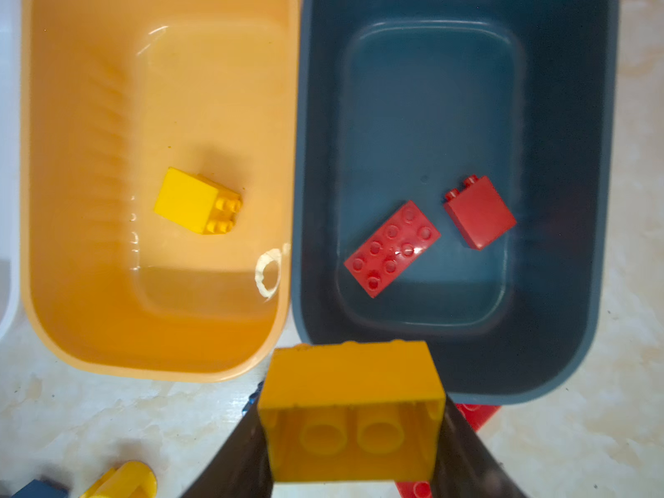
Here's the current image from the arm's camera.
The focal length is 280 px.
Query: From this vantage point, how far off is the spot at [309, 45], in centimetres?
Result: roughly 14.8 cm
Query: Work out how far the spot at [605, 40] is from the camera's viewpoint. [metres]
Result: roughly 0.129 m
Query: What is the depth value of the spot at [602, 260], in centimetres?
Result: roughly 13.5 cm
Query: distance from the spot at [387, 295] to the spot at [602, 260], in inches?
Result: roughly 5.0 in
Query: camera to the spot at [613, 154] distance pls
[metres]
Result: roughly 0.187 m
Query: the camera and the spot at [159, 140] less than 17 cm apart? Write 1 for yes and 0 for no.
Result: 0
